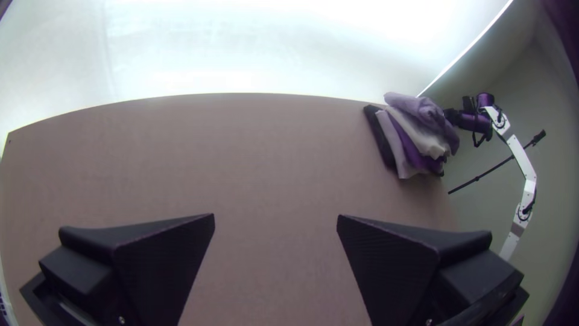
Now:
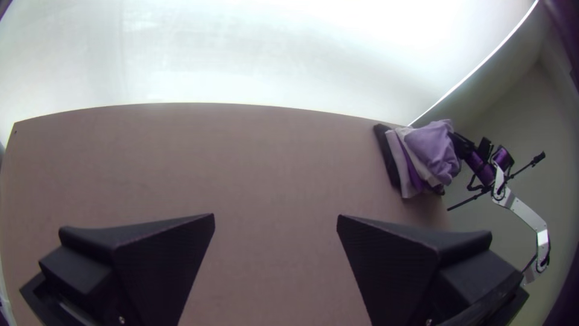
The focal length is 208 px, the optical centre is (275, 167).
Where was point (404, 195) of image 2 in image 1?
[401, 176]
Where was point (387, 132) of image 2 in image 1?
[378, 112]
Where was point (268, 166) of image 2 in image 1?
[255, 151]
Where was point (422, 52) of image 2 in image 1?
[412, 32]
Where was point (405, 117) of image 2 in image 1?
hidden
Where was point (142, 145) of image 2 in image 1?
[133, 139]
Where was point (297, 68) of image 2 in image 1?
[284, 55]
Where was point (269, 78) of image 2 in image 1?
[257, 67]
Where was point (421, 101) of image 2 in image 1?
[416, 82]
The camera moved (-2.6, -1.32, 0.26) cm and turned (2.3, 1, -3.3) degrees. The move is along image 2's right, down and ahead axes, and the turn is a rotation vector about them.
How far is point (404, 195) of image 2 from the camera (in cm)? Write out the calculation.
In image 1: (401, 176)
Lens distortion: too large to triangulate
Depth ~ 44.2 cm
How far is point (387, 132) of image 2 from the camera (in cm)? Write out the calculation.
In image 1: (378, 112)
Lens distortion: too large to triangulate
Depth ~ 48.2 cm
